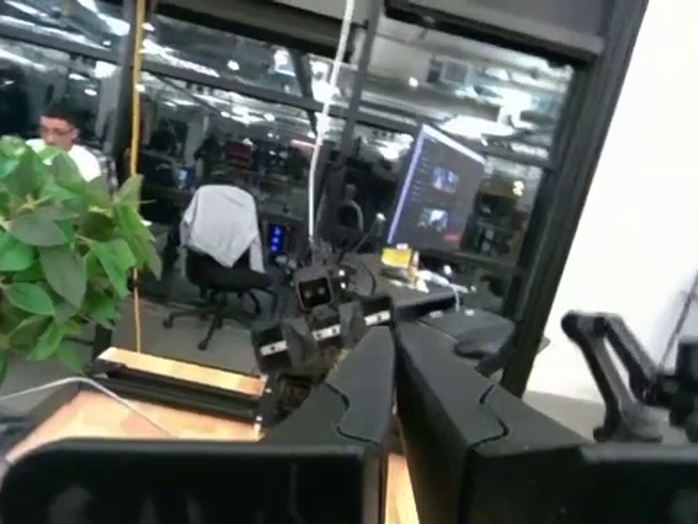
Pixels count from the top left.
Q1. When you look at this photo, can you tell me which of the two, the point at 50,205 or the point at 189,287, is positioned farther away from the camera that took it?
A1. the point at 189,287

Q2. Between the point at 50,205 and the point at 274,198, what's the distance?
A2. about 3.36 m

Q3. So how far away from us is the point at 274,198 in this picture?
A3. about 3.60 m

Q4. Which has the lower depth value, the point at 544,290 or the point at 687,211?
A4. the point at 544,290

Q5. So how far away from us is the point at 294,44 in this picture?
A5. about 3.16 m

